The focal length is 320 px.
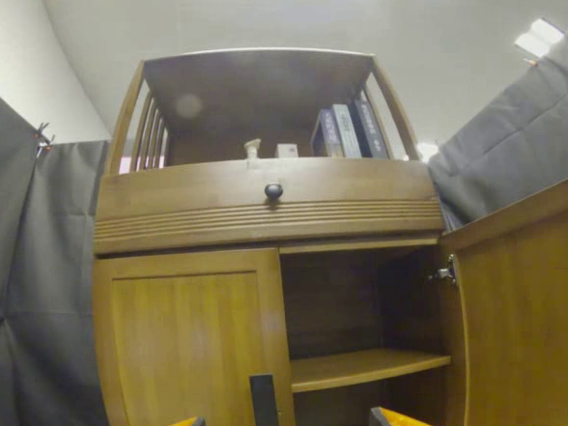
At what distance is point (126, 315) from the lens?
0.398 meters

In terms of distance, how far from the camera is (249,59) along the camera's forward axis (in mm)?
763

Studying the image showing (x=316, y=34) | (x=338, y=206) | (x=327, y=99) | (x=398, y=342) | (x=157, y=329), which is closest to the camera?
(x=157, y=329)

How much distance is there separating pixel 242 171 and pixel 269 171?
4.3cm

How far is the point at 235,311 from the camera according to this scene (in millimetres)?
417

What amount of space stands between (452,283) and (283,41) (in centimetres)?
222.7

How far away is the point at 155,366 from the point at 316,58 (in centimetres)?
89.2

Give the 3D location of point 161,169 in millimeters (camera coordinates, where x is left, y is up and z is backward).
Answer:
(207, 91, -500)

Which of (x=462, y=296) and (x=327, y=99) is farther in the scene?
(x=327, y=99)

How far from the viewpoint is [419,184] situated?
0.522 meters

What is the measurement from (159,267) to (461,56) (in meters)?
2.646

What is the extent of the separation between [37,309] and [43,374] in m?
0.265

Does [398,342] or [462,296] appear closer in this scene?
[462,296]

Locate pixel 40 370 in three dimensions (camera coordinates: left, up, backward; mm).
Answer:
(860, -562, -682)

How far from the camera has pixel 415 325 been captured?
1.849 feet

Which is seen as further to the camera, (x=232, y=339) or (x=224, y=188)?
(x=224, y=188)

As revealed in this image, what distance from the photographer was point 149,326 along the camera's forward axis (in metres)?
0.395

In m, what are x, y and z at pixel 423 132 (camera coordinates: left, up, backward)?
(-1.078, 0.756, -2.196)

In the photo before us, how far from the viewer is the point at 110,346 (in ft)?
1.228

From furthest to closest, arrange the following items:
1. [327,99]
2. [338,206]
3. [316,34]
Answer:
1. [316,34]
2. [327,99]
3. [338,206]

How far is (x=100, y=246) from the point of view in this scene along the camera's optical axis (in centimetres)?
42.6

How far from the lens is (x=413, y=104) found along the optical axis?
225.0 cm

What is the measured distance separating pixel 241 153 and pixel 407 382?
0.880 metres
